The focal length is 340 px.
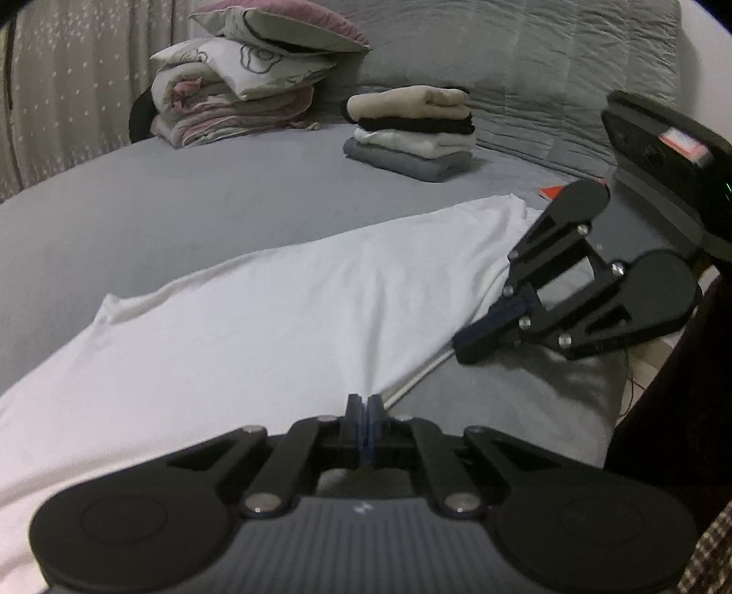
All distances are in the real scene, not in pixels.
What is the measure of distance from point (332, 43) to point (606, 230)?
961mm

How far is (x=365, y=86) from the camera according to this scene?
83.1 centimetres

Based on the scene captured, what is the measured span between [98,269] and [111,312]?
0.353 feet

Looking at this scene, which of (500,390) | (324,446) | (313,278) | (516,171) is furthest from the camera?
(516,171)

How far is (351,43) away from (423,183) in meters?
0.65

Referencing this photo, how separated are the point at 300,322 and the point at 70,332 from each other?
0.615 feet

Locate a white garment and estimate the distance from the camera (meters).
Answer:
(275, 310), 0.219 meters

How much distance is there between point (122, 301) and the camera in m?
0.21

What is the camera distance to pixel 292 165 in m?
0.53

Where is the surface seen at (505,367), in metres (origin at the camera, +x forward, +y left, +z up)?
(0.191, -0.085, -0.029)

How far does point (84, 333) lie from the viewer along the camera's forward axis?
18.6cm

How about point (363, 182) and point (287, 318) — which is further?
point (363, 182)

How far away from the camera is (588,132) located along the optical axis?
1.702 ft

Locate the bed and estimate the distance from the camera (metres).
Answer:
[183,205], 0.387 metres

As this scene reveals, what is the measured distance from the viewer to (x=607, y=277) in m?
0.14

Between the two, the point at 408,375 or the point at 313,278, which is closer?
the point at 408,375

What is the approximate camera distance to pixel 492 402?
0.564 ft

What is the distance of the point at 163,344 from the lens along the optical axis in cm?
18.7

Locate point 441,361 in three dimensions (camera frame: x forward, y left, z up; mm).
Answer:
(194, -45, -24)
